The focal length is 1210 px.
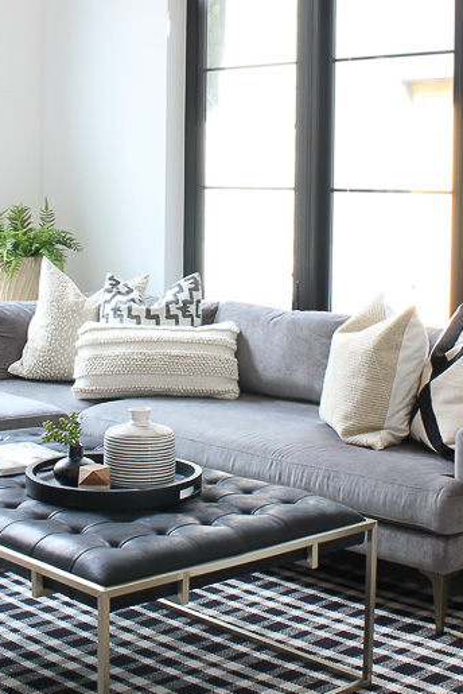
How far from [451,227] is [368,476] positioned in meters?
1.53

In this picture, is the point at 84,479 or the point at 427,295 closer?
the point at 84,479

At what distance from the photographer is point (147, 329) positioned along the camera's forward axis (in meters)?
4.86

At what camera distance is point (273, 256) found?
18.4ft

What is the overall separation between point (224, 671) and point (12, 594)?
33.9 inches

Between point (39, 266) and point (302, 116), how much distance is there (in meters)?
1.65

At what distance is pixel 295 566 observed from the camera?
4.18 meters

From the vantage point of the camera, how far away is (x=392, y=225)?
5094 mm

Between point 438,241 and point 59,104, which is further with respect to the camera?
point 59,104

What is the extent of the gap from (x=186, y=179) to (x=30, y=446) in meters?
2.58

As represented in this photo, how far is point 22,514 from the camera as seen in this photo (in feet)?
9.70

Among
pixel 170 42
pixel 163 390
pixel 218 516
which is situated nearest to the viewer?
pixel 218 516

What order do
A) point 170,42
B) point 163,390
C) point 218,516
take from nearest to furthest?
point 218,516 < point 163,390 < point 170,42

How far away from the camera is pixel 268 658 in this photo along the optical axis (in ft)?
10.8

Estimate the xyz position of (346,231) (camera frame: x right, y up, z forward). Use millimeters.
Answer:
(506, 509, 5290)

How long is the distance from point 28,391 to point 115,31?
6.77ft

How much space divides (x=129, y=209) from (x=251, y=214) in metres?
0.70

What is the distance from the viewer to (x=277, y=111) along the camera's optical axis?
5.49 m

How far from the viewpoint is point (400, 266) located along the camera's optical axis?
200 inches

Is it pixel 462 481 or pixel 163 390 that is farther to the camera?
pixel 163 390

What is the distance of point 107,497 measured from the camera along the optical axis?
299 centimetres

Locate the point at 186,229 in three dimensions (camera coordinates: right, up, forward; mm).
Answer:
(-223, 579, 5944)

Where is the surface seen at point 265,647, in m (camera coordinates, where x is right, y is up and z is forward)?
(0.09, -0.81, 3.39)
